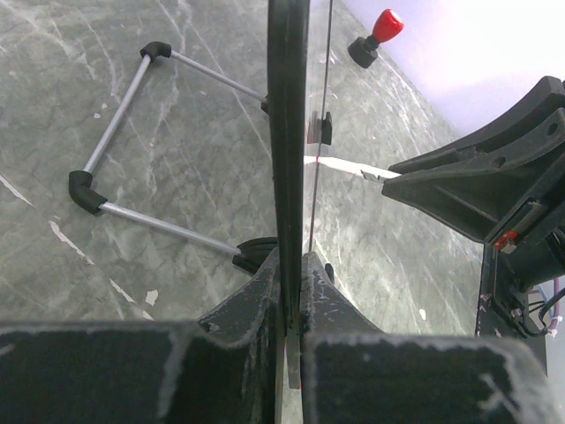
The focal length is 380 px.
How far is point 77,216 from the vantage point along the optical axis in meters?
0.211

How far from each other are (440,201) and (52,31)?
0.923 feet

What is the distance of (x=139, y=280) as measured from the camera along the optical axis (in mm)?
212

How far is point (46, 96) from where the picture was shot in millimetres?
234

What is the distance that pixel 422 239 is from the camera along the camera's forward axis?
40.7 centimetres

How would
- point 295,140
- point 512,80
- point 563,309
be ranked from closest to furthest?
point 295,140 < point 563,309 < point 512,80

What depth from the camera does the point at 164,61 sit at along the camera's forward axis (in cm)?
30.8

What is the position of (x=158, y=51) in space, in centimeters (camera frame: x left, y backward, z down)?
(9.5, -30.2, -12.4)

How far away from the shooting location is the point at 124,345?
0.035 meters

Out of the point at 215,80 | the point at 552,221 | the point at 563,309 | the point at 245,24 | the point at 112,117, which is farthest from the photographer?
the point at 563,309

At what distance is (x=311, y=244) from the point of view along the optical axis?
299mm

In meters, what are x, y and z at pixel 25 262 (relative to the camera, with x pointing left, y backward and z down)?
(0.119, -0.186, 0.024)

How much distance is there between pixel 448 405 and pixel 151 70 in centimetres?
31.3

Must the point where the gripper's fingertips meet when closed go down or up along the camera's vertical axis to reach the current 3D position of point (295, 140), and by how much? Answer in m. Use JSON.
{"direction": "up", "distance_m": 0.030}

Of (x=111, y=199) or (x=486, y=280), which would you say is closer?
(x=111, y=199)

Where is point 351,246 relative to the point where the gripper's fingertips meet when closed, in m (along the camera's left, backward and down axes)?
(-0.055, -0.182, 0.011)

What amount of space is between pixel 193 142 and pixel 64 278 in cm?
13.0

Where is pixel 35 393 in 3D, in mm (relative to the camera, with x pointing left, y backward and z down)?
(20, -33, 15)

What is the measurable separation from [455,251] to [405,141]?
16.3 cm

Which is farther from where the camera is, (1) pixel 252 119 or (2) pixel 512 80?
(2) pixel 512 80

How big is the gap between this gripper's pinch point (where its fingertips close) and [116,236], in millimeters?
119

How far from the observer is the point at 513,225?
0.234 meters

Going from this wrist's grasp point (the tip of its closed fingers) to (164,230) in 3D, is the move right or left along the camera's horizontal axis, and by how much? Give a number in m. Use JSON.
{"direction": "left", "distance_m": 0.077}

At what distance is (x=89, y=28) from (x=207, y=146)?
0.375ft

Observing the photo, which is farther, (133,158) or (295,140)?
(133,158)

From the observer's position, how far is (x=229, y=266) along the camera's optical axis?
0.818 ft

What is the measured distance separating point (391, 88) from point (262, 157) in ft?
1.118
